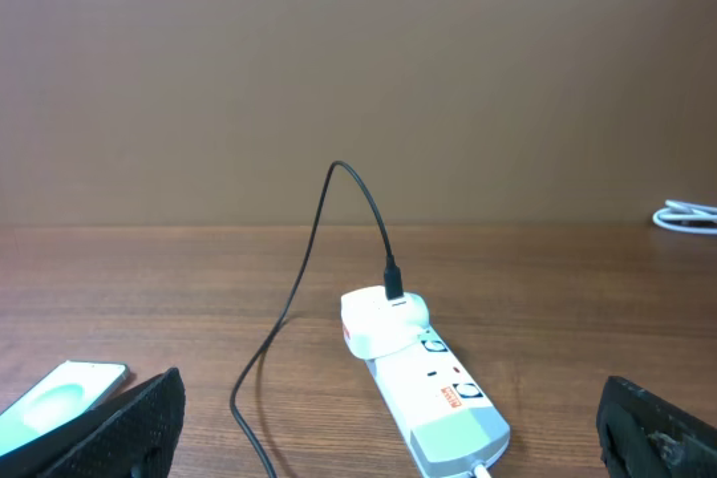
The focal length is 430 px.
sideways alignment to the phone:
Left 26 cm
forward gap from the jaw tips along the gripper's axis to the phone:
20 cm
